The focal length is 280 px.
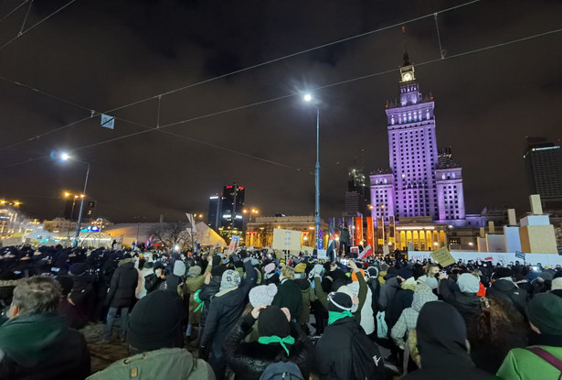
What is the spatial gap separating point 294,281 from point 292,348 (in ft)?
10.1

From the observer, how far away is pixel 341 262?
40.8 ft

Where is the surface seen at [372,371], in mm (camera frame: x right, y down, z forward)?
(894, 1771, 2705)

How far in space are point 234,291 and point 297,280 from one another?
76.3 inches

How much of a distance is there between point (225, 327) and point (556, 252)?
3634 cm

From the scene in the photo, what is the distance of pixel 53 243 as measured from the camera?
2488 centimetres

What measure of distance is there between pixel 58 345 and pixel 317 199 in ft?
48.7

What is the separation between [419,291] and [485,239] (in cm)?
4494

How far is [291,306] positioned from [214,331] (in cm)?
131

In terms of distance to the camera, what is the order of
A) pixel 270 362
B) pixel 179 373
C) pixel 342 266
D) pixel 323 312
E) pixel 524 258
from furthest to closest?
pixel 524 258, pixel 342 266, pixel 323 312, pixel 270 362, pixel 179 373

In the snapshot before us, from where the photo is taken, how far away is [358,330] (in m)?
2.85

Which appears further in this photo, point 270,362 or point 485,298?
point 485,298

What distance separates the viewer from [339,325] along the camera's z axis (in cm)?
285

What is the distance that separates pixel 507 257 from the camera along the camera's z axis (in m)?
22.7

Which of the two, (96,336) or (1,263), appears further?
(1,263)

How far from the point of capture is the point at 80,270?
630 cm

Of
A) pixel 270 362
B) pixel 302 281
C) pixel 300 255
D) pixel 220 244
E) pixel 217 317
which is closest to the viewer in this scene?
pixel 270 362

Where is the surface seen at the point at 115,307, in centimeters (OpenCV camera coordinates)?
(-400, 283, 669)

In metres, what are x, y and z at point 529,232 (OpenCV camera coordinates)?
(25.40, 4.30, 28.25)

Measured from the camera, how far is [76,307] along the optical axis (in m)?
5.52

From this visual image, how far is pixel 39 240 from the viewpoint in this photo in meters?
37.8

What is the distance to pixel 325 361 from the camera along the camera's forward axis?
2.70m

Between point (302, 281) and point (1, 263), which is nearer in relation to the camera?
point (302, 281)
